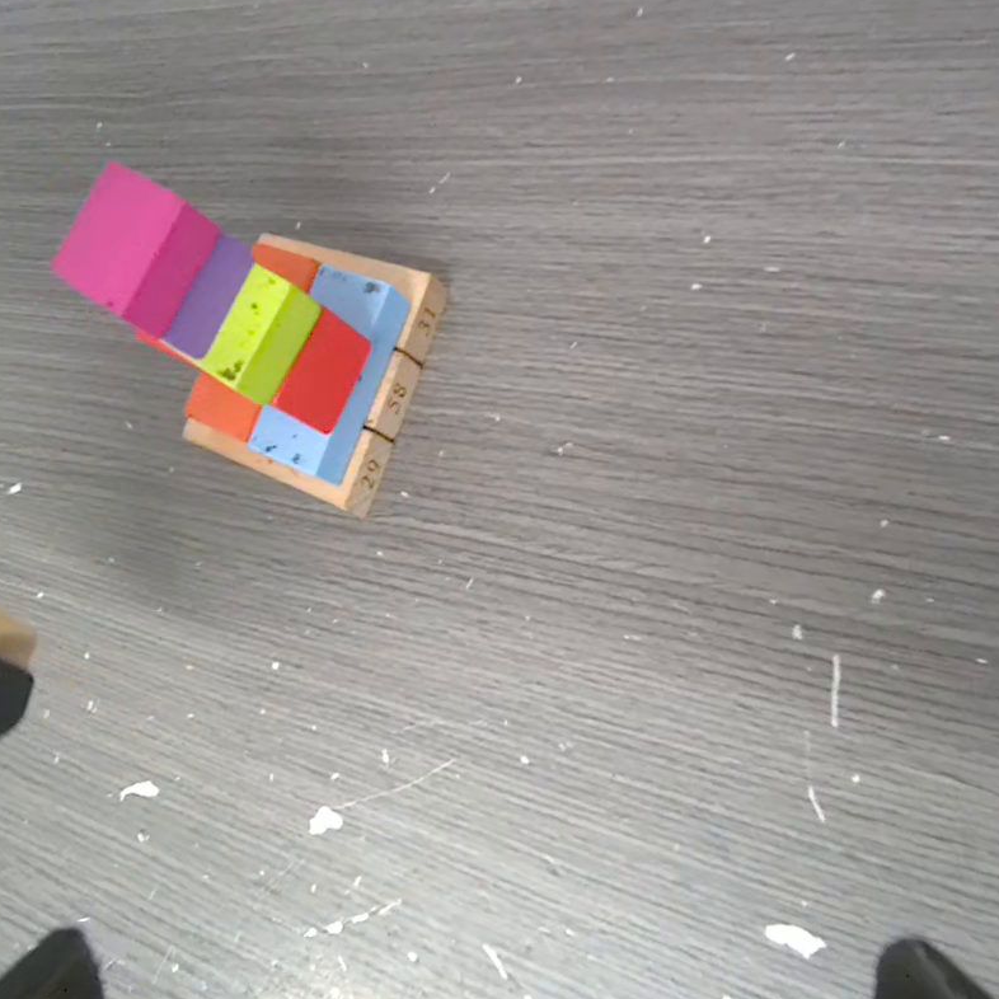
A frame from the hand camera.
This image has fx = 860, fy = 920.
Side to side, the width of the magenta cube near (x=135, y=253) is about 3.3 cm.
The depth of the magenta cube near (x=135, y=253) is 20.2 cm.
